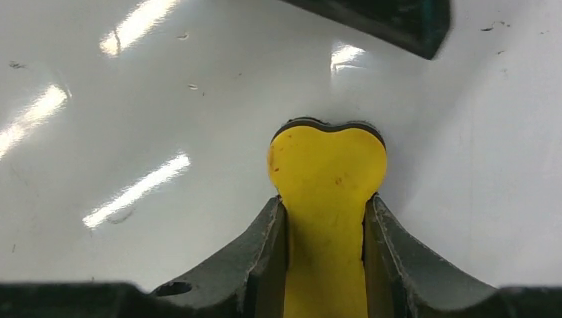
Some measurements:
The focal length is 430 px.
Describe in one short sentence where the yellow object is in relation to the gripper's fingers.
The yellow object is between the gripper's two fingers.
As seen in the photo, which lies farther from the camera: the spot at (327, 160) or the surface at (35, 295)? Use a full sentence.
Of the spot at (327, 160) and the surface at (35, 295), the one with the larger depth is the spot at (327, 160).
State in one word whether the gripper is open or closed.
Closed
Tell me the distance from the camera to the surface at (100, 154). Use a full sentence.
Along the camera's viewing axis, the surface at (100, 154) is 150 mm out.
Estimate how far from the lens the surface at (554, 219) is. Use a full sentence.
The z-distance from the camera to the surface at (554, 219) is 156 mm.
does the surface at (388, 173) exceed 64 mm in distance from the camera
Write 1 for yes and 0 for no.
1
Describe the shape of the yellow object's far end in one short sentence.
It is wide and rounded, with a slight dip in the middle of its top edge.
